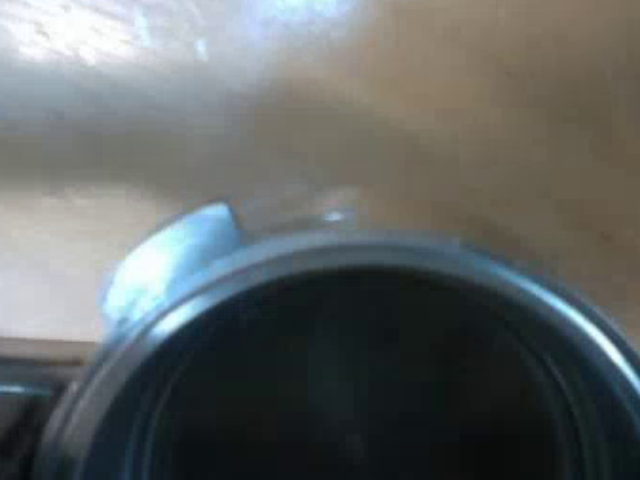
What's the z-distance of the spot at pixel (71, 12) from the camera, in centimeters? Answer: 19.3 centimeters
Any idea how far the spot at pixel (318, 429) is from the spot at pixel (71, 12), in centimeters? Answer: 10.1 centimeters
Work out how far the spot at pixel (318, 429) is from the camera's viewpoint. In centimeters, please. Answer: 12.2 centimeters
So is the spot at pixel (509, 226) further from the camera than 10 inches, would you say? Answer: no
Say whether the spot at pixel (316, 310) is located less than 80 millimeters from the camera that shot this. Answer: no
